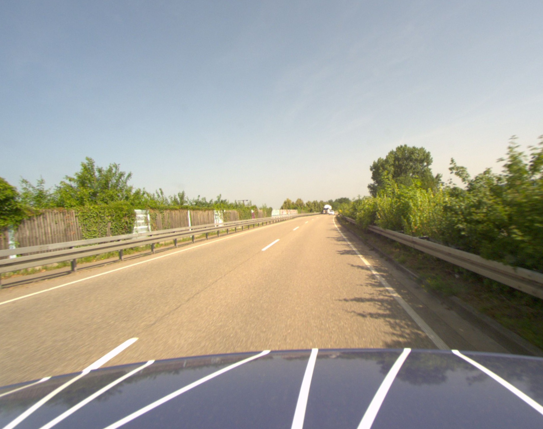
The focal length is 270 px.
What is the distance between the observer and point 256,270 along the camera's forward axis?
802 centimetres

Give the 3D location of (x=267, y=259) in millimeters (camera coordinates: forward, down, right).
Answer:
(9757, 1568, -47)

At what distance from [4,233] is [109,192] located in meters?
6.78

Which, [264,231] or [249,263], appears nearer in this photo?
[249,263]

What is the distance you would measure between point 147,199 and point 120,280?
37.8ft

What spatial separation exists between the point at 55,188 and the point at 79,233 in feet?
16.6

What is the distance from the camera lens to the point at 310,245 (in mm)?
12735

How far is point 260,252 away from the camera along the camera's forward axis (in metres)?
11.5

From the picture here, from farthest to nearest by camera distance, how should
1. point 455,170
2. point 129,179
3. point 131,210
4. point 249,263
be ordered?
point 129,179 > point 131,210 > point 249,263 > point 455,170

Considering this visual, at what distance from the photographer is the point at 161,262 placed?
10531 millimetres

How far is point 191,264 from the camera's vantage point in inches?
387

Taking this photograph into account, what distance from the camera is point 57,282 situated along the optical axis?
9.12m

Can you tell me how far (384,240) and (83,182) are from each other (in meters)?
15.0

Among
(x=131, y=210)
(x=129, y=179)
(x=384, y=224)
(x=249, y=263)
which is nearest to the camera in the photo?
(x=249, y=263)

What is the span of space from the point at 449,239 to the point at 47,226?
1371 centimetres

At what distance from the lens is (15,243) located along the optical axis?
10.8 metres

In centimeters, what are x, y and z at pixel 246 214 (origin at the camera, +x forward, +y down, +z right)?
(3671, -5, -288)

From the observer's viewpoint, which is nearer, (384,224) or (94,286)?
(94,286)

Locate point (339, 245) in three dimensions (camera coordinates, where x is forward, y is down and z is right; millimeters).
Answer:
(12222, 1443, 3209)

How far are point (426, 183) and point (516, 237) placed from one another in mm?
66803

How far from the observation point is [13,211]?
10390 mm

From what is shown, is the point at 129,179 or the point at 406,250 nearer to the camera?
the point at 406,250

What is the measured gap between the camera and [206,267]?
916 centimetres
